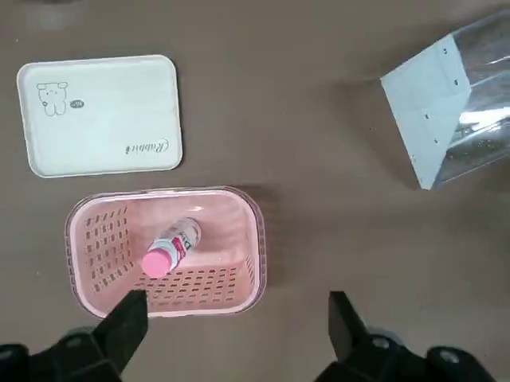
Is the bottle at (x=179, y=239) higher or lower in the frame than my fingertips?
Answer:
Higher
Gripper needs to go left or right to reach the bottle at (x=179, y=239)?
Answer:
Left
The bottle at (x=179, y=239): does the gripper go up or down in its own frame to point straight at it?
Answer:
Down
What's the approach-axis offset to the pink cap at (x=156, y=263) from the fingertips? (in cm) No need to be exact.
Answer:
About 27 cm
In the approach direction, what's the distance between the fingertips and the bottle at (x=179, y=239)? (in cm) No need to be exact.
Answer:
About 33 cm
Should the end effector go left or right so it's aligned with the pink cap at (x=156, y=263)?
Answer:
Left
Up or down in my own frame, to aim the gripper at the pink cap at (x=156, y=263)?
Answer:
Down
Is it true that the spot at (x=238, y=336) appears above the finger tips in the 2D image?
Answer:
No
